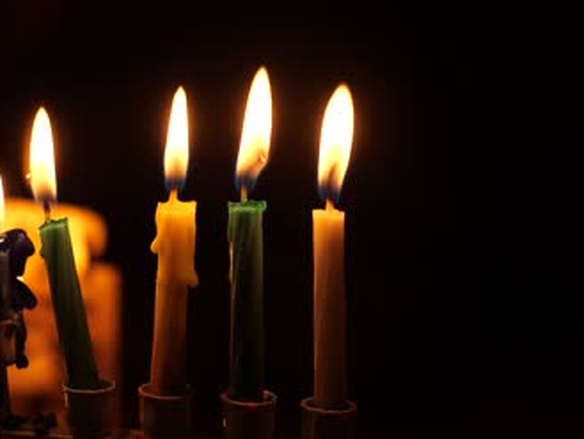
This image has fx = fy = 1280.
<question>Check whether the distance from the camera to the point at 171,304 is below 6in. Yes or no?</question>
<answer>no</answer>
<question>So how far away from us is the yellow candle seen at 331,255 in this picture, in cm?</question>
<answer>33.1</answer>
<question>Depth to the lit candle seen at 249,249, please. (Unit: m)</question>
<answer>0.335</answer>
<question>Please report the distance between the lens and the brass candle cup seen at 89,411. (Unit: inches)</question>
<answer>13.8</answer>
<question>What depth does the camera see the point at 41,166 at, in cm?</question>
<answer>34.6</answer>
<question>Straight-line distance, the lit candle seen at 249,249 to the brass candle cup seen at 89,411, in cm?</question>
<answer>6.3</answer>
